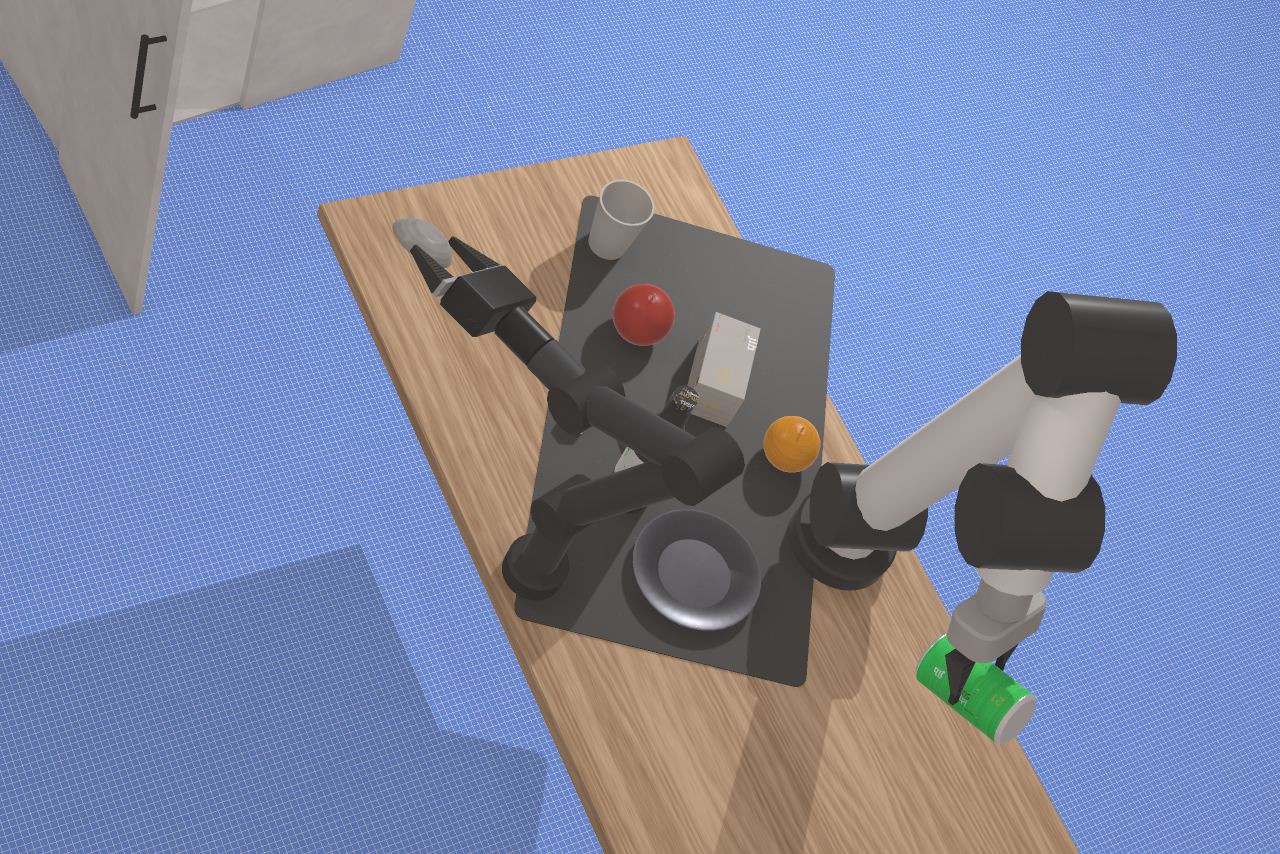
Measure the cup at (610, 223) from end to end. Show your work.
Real size ≈ 10.7 cm
Edges: (591, 249), (639, 186)
Size in pixels = sqrt((639 - 591)^2 + (249 - 186)^2) = 79 px
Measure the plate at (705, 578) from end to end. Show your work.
Real size ≈ 16.7 cm
Edges: (649, 522), (744, 617)
Size in pixels = sqrt((744 - 649)^2 + (617 - 522)^2) = 134 px
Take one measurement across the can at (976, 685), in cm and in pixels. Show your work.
Real size ≈ 6.5 cm
Edges: (957, 711), (993, 664)
Size in pixels = sqrt((993 - 957)^2 + (711 - 664)^2) = 59 px
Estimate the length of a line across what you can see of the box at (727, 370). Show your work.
Real size ≈ 7.5 cm
Edges: (693, 362), (749, 376)
Size in pixels = sqrt((749 - 693)^2 + (376 - 362)^2) = 58 px
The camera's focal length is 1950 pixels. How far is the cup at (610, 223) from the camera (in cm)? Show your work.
Distance from the camera = focal length * real size / size in pixels = 1950 * 10.7 / 79 = 264.1 cm
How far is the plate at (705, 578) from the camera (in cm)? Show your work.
Distance from the camera = focal length * real size / size in pixels = 1950 * 16.7 / 134 = 243.0 cm
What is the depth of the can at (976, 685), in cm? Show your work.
Distance from the camera = focal length * real size / size in pixels = 1950 * 6.5 / 59 = 214.8 cm
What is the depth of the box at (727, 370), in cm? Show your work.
Distance from the camera = focal length * real size / size in pixels = 1950 * 7.5 / 58 = 252.2 cm
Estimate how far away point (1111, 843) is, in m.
3.16
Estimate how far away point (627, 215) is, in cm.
263.0
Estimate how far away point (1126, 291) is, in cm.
381.7
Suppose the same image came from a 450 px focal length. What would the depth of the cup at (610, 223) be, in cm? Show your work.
Distance from the camera = focal length * real size / size in pixels = 450 * 10.7 / 79 = 60.9 cm
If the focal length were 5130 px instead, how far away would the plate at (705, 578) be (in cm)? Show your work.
Distance from the camera = focal length * real size / size in pixels = 5130 * 16.7 / 134 = 639.3 cm
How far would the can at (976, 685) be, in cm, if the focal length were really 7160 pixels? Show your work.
Distance from the camera = focal length * real size / size in pixels = 7160 * 6.5 / 59 = 788.8 cm
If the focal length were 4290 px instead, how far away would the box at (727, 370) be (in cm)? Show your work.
Distance from the camera = focal length * real size / size in pixels = 4290 * 7.5 / 58 = 554.7 cm
